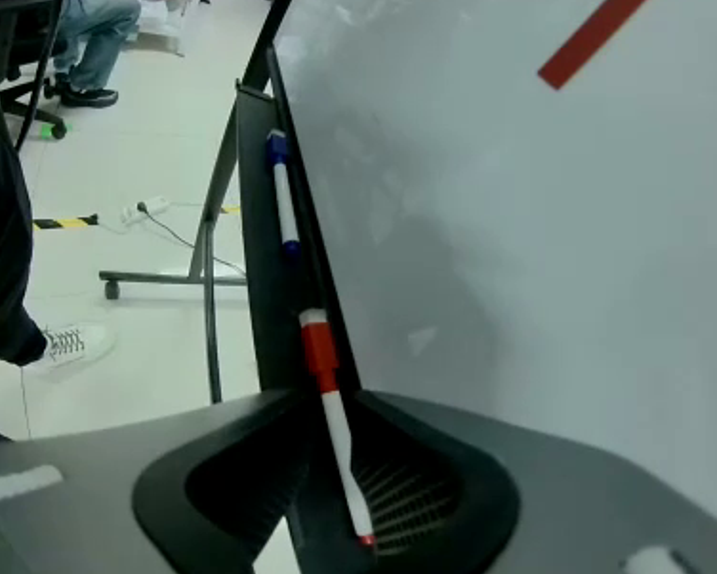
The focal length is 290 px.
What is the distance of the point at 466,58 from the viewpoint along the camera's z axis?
0.288ft

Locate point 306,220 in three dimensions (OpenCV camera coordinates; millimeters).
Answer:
(-34, -43, 179)

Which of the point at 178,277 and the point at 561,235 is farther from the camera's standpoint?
the point at 178,277

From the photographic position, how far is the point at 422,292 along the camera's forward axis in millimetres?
111

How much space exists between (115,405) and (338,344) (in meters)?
0.903

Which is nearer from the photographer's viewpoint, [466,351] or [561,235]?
[561,235]

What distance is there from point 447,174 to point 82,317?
3.421ft

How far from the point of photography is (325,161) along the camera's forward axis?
6.69 inches

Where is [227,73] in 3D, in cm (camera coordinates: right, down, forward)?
(-85.0, -138.9, 145.5)

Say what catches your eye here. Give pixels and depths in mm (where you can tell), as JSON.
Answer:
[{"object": "red-and-white whiteboard marker", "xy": [338, 439]}, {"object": "dark metal tray ledge", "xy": [290, 271], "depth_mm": 162}]

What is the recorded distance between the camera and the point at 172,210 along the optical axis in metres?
0.953

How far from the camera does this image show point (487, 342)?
8.9 centimetres

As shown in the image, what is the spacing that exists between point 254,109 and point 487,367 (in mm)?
257

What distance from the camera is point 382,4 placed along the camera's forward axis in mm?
122

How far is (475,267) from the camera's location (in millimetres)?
93

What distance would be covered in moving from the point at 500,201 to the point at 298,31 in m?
0.285

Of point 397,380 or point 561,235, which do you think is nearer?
point 561,235

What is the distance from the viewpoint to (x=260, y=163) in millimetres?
188
